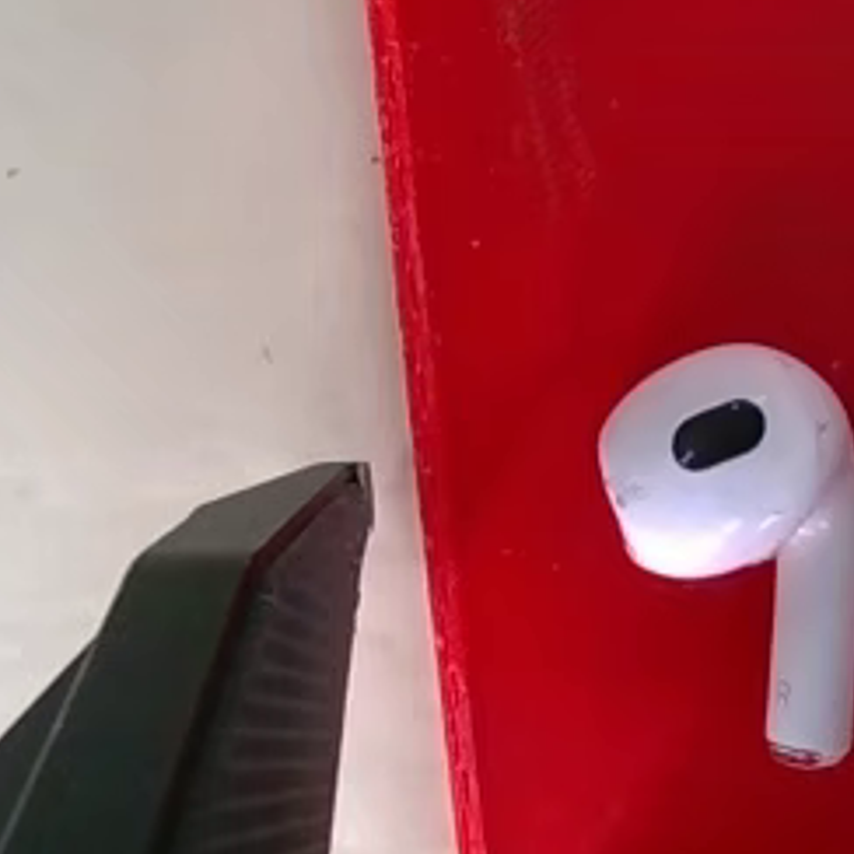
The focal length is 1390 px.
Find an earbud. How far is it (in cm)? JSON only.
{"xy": [726, 460], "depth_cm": 9.6}
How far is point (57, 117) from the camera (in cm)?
11.0
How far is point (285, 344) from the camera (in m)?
0.109
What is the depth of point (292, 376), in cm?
10.9
